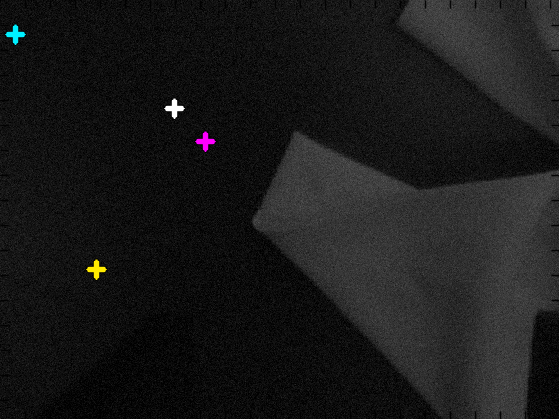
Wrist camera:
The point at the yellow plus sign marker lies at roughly 21.5 centimetres from the camera.
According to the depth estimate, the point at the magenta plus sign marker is 20.8 centimetres from the camera.
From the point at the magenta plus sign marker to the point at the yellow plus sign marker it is 4.2 centimetres.
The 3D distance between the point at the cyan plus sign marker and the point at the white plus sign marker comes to 4.1 centimetres.
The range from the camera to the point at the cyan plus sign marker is 20.6 centimetres.
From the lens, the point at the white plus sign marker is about 20.7 centimetres away.
